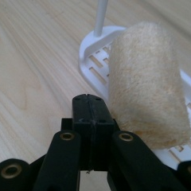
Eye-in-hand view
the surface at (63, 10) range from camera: 20.1cm
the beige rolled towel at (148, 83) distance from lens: 11.3cm
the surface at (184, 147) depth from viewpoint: 14.5cm
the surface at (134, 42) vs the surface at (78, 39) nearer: the surface at (134, 42)
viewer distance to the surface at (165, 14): 21.4cm
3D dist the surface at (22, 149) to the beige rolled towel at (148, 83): 10.4cm
